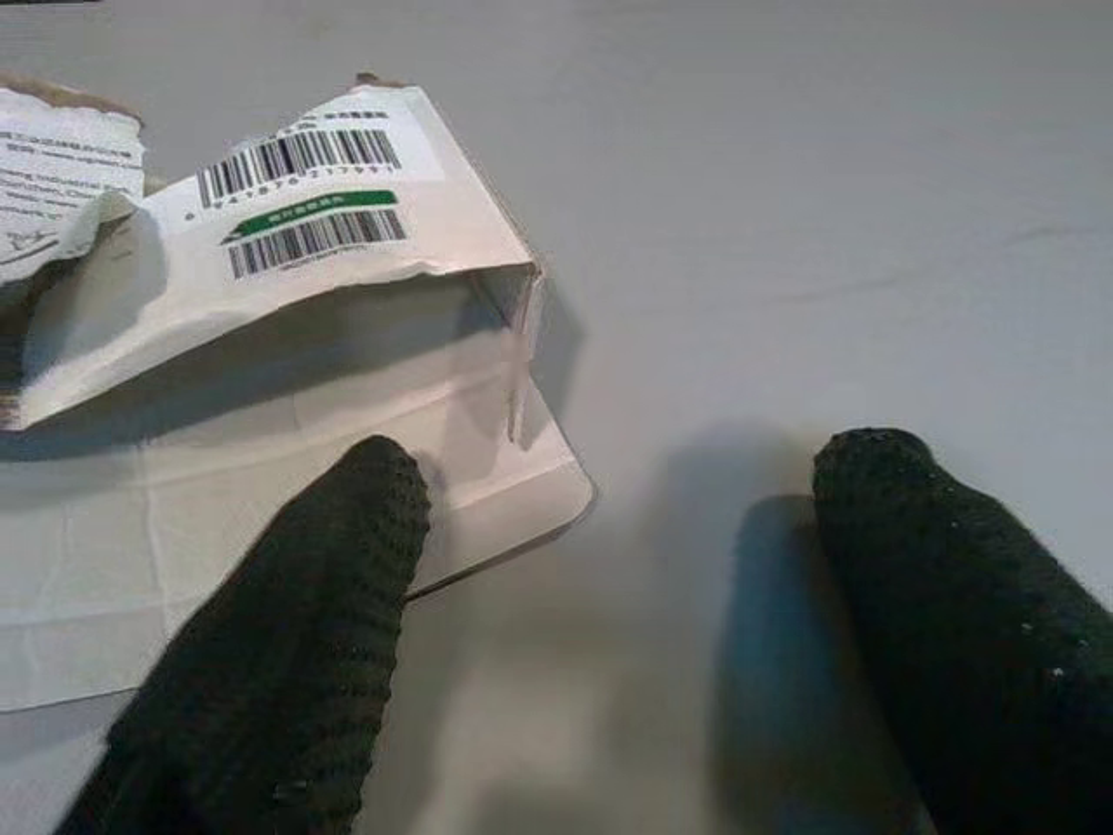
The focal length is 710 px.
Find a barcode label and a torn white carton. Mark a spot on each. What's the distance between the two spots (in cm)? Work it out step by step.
Barcode label: at (341, 230), depth ≈ 11.4 cm
Torn white carton: at (171, 435), depth ≈ 11.7 cm
Difference in the image plane ≈ 4.5 cm
Depth difference = 11.7 − 11.4 = 0.3 cm
Total distance = √(difference in the image plane² + depth difference²) = √(4.5² + 0.3²) = 4.5 cm
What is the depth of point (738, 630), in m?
0.098
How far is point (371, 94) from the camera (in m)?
0.148
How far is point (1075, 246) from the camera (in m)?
0.146
